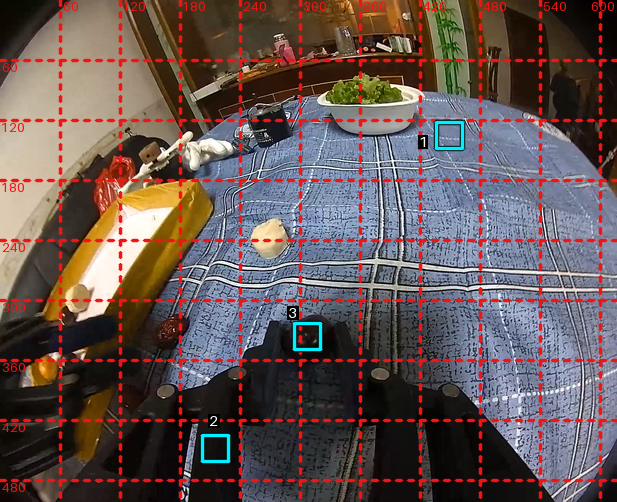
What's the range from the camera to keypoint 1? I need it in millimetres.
235
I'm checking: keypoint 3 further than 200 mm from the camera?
No
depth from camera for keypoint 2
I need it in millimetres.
44
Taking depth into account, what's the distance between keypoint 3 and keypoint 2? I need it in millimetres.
73
